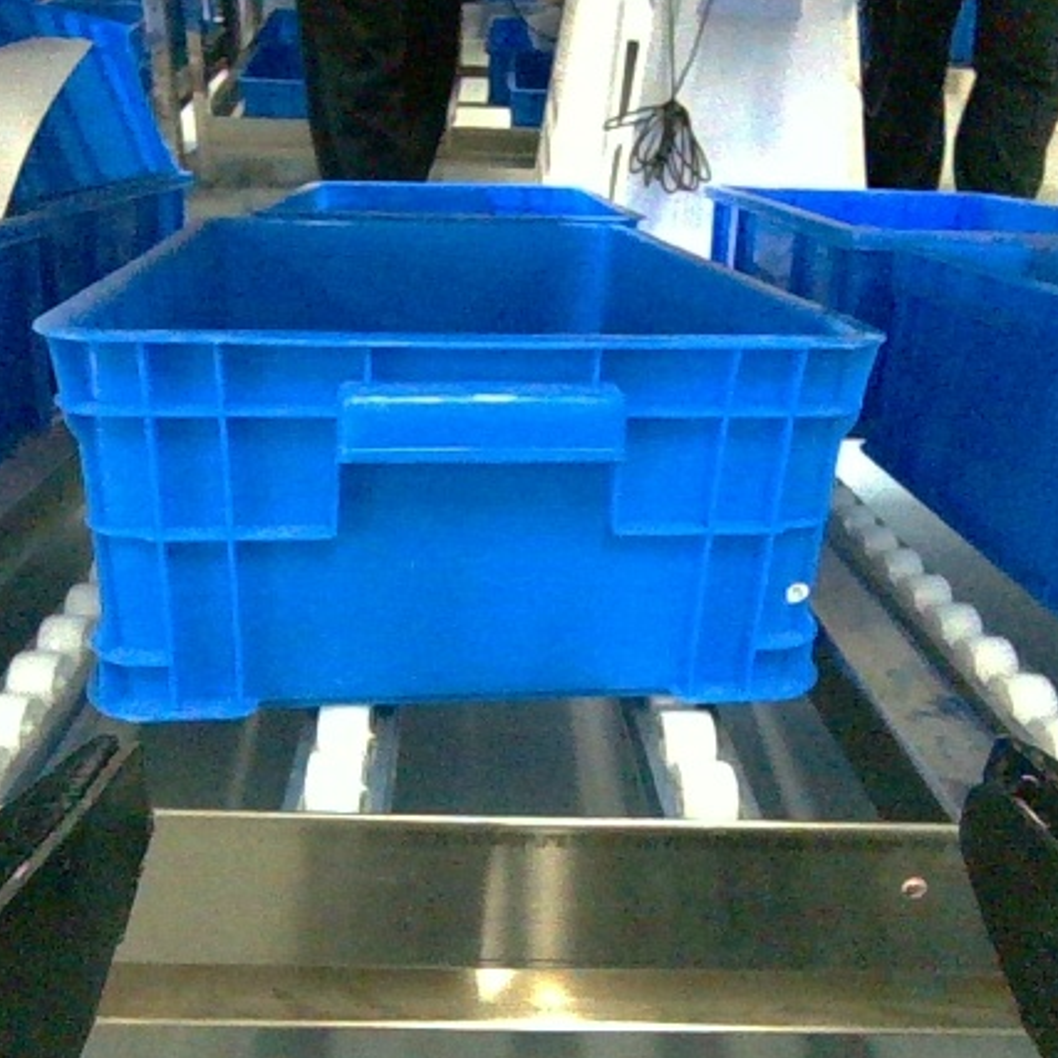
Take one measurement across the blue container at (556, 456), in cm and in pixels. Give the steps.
Actual span ~ 29.2 cm
Edges: (85, 473), (835, 447)
Apparent span = sqrt((835 - 85)**2 + (473 - 447)**2) = 750 px
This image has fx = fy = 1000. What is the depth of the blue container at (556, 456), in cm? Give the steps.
Distance = focal length * actual span / apparent span = 1000 * 29.2 / 750 = 38.9 cm
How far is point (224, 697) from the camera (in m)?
0.41
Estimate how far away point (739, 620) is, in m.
0.42
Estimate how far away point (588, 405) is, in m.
0.36
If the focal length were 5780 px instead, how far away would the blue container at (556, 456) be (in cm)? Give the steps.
Distance = focal length * actual span / apparent span = 5780 * 29.2 / 750 = 225.0 cm
